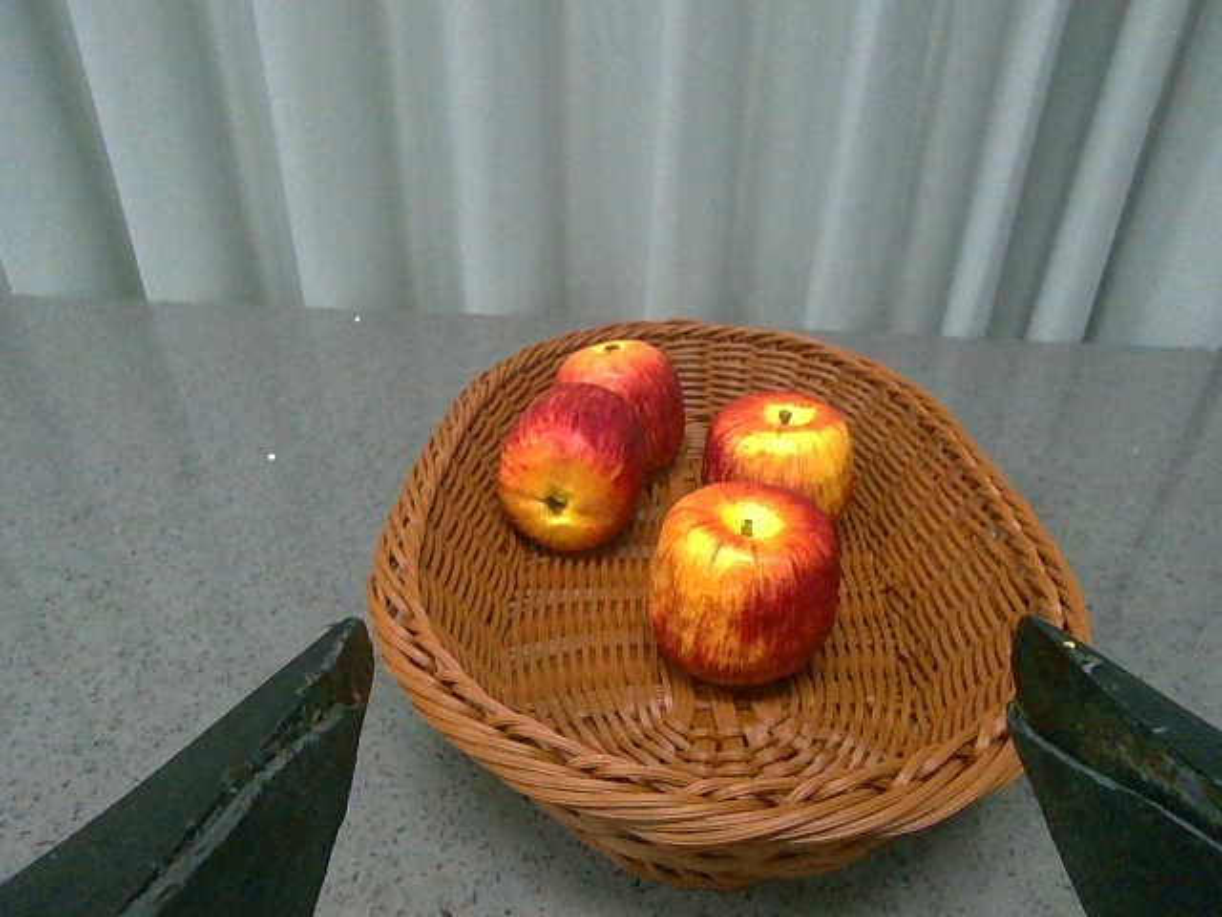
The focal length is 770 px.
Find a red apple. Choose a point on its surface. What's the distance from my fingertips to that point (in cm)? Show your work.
Where the fingertips would meet: at (677, 630), depth ≈ 10.2 cm
Red apple: at (631, 367), depth ≈ 37.8 cm
Forward = object depth - fingertip depth = 37.8 - 10.2 = 27.6 cm
Right of the fingertips ≈ 0.1 cm
Down from the fingertips ≈ -7.2 cm
Distance = sqrt(forward^2 + right^2 + down^2) = sqrt(27.6^2 + 0.1^2 + (-7.2)^2) = 28.5 cm
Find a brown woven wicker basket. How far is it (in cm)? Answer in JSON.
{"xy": [520, 648], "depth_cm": 29.5}
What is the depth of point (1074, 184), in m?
0.608
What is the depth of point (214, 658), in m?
0.307
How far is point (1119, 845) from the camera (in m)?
0.079
